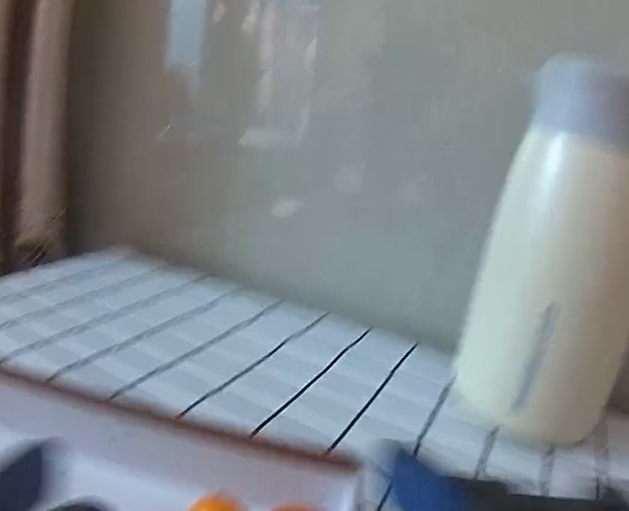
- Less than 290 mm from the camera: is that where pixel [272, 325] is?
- no
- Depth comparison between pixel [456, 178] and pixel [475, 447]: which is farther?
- pixel [456, 178]
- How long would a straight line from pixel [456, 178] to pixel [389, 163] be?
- 68 mm
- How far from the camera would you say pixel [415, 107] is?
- 509 mm
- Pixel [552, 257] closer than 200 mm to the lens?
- no
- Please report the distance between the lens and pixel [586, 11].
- 423 mm
